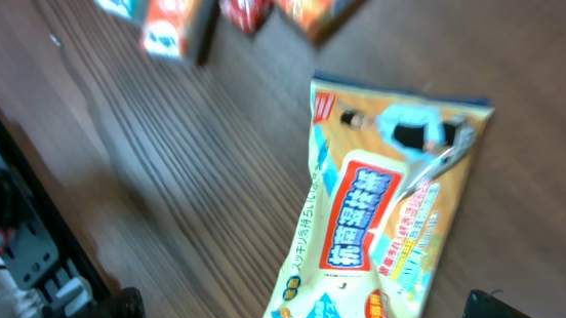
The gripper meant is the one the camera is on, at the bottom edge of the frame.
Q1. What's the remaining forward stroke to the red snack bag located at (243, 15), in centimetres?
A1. About 26.2 cm.

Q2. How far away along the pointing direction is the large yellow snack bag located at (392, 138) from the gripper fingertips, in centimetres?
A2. About 15.5 cm.

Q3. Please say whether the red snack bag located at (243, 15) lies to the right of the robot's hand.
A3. No.

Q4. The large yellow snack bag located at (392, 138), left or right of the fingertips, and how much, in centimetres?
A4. 6.1 cm to the right.

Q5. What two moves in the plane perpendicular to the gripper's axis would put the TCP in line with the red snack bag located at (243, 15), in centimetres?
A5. 5.6 cm to the left, then 8.5 cm up.

